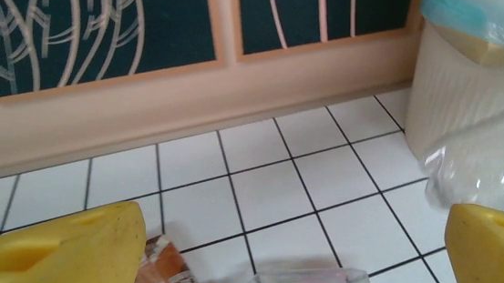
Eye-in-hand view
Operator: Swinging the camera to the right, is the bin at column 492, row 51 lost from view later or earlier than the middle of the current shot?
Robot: later
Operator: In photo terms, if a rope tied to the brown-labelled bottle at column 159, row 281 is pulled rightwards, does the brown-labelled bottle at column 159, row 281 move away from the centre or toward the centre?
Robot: toward the centre
